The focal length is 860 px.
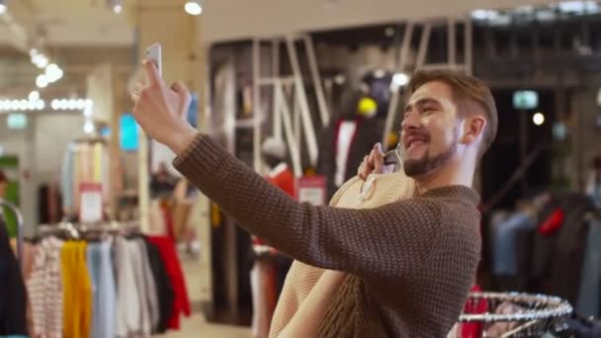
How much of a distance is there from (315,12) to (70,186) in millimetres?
2844

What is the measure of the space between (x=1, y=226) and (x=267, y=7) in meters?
4.25

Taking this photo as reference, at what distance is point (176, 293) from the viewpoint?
5477mm

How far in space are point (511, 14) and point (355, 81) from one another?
4.70 feet

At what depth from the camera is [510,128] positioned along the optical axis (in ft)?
24.4

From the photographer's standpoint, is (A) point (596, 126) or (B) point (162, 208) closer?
(A) point (596, 126)

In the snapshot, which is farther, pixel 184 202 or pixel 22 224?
pixel 184 202

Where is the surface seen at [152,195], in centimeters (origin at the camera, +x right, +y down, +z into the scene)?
(-163, 29, 948)

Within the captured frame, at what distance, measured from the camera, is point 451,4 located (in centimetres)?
711

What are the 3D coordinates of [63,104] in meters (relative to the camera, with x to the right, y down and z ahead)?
(-2.96, -0.81, 10.73)

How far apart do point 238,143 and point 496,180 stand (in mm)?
2415

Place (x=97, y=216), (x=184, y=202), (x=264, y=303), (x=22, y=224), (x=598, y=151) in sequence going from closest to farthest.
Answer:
(x=22, y=224) → (x=97, y=216) → (x=264, y=303) → (x=598, y=151) → (x=184, y=202)

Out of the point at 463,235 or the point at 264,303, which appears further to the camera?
the point at 264,303

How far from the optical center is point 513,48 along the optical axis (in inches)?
292

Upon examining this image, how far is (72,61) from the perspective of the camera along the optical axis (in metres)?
10.8

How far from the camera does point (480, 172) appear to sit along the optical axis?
7.35m

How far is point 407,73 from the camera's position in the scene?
7.27 meters

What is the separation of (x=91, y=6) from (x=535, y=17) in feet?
14.9

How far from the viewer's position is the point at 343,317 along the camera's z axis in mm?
1555

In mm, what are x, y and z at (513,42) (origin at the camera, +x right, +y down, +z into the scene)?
(1840, -1097, 7402)

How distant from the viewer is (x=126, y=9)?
29.5 ft

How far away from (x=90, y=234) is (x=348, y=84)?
10.5 ft

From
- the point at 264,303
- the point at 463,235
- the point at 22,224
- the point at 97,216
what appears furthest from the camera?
the point at 264,303
